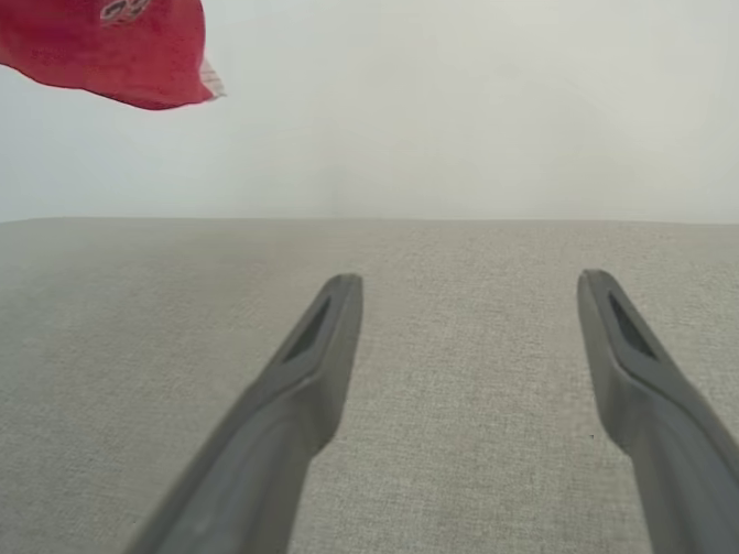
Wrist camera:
| the surface at column 260, row 56 depth value | 63.8 cm |
| Euclidean the wall at pixel column 555, row 2–the surface at column 511, row 489 | 47.3 cm |
| the wall at pixel column 555, row 2 camera depth | 49.7 cm |
| distance from camera to the surface at column 254, row 242 | 47.4 cm |
| the surface at column 586, row 215 observed depth | 58.3 cm |
| estimated depth of the surface at column 511, row 489 | 21.3 cm |
